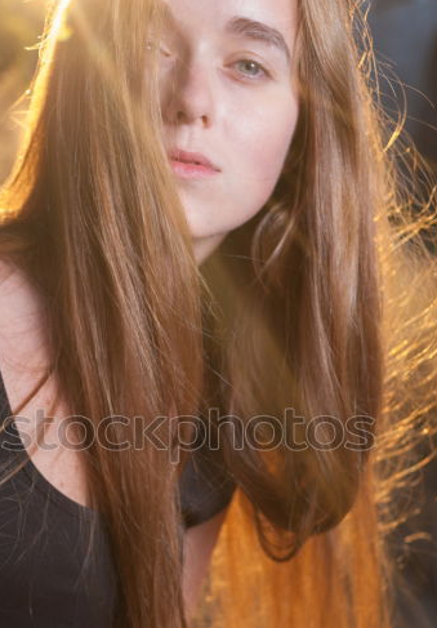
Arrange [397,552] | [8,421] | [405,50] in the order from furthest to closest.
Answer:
[405,50] → [397,552] → [8,421]

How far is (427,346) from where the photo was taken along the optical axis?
188 centimetres

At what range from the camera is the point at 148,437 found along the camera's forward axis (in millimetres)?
1272

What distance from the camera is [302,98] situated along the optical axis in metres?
1.50

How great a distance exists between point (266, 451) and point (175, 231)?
1.35ft

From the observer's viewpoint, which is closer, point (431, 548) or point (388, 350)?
point (388, 350)

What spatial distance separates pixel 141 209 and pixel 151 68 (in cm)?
16

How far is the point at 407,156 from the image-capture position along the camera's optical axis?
198 centimetres

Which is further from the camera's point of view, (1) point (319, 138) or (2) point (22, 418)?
(1) point (319, 138)

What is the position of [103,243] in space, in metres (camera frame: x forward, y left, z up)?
(1.23, 0.13, 0.08)

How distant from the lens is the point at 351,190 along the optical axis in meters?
1.55

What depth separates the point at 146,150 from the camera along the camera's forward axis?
125cm

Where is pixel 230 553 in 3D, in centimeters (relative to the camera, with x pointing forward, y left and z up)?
(180, -2, -39)

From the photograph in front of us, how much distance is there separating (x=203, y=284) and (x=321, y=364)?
0.22 meters

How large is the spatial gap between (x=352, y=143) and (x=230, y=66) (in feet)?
0.79

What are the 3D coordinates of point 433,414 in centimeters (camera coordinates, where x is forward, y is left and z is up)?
(476, -91, -43)

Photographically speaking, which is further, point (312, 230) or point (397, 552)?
point (397, 552)

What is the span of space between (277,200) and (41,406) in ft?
1.81

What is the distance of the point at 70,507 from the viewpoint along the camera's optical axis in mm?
1201

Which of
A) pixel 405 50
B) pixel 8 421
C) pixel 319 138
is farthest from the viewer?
pixel 405 50

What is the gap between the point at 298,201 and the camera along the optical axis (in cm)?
155

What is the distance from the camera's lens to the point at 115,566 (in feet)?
4.12

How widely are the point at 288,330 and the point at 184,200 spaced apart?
320mm
